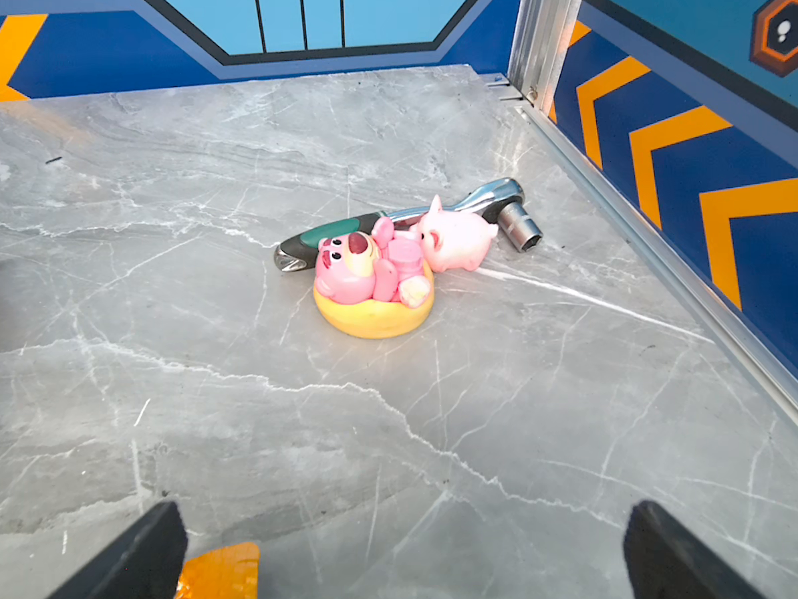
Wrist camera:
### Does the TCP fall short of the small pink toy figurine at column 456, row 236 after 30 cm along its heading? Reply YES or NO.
NO.

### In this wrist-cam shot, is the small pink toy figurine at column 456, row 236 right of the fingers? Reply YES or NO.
YES.

